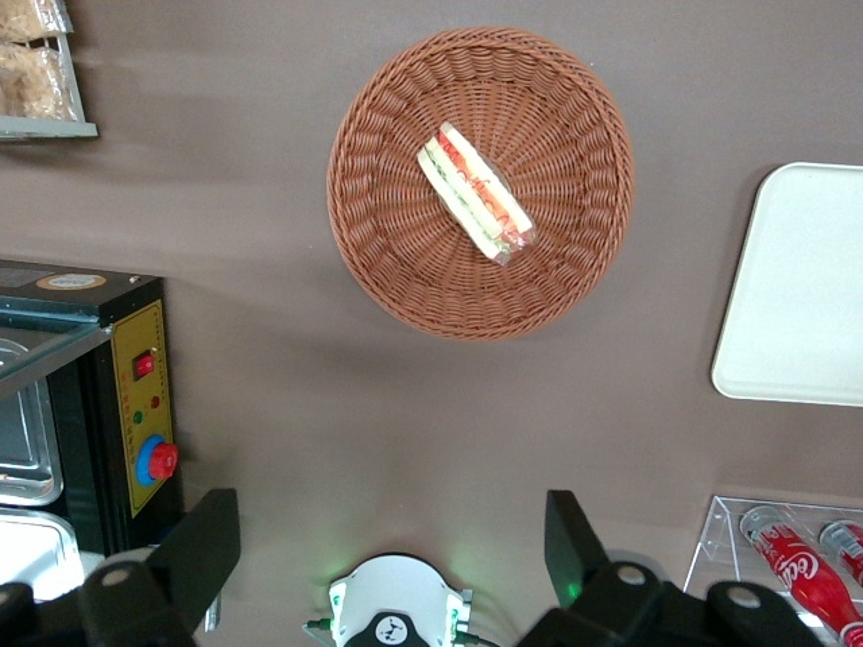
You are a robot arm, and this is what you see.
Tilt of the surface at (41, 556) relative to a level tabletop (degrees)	1
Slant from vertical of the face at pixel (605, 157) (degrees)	24
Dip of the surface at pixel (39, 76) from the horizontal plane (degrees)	8
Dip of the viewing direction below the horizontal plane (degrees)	71
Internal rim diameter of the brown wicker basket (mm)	272
